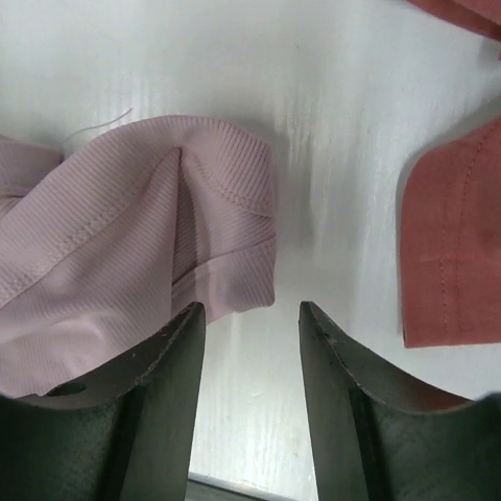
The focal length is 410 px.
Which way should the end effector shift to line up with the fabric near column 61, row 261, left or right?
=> left
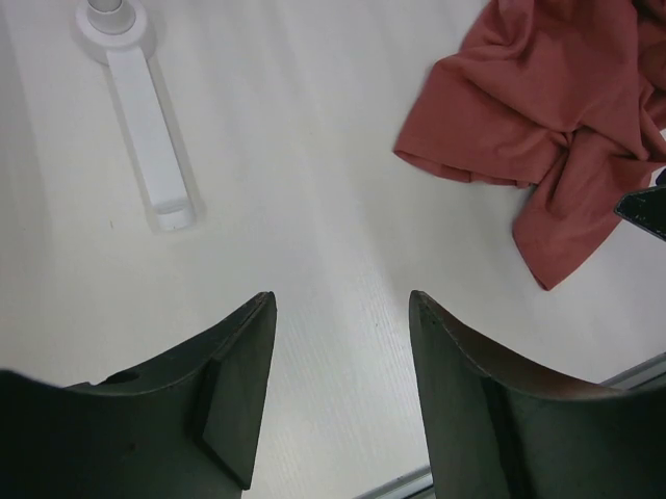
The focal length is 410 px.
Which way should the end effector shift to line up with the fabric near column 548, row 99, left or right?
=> right
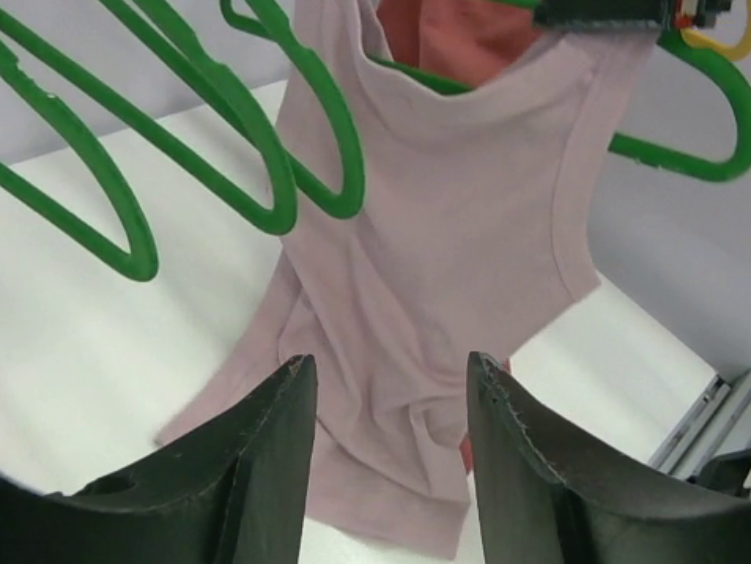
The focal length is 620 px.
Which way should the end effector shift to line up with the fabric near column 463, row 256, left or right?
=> right
